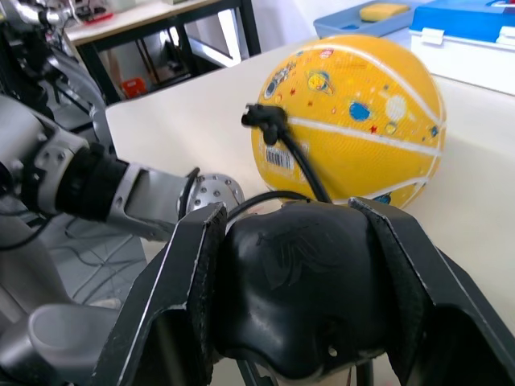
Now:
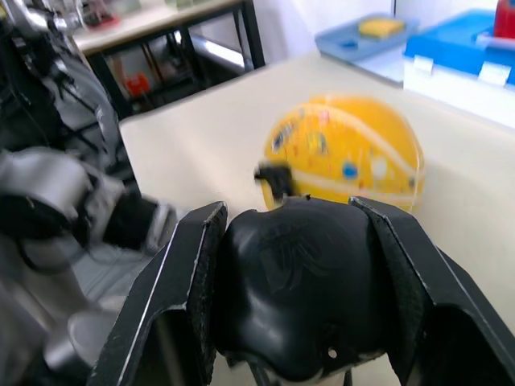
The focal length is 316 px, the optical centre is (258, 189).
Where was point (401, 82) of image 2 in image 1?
hidden
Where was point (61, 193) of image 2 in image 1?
[3, 142]
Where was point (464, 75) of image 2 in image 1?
[479, 44]
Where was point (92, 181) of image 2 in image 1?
[46, 133]
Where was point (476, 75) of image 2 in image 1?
[493, 42]
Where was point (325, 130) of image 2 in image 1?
[328, 68]
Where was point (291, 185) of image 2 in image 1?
[287, 130]
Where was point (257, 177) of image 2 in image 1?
[246, 122]
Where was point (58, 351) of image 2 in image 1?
[14, 347]
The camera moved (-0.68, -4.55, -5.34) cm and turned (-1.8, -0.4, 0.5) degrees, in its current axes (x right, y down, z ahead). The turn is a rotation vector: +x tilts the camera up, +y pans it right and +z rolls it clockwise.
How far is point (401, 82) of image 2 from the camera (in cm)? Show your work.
Same point in image 1: hidden, so can't triangulate
Depth by eye ≈ 62.8 cm
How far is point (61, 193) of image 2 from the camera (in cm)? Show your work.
Same point in image 1: (3, 142)
Lens distortion: too large to triangulate
Depth by eye ≈ 28.3 cm
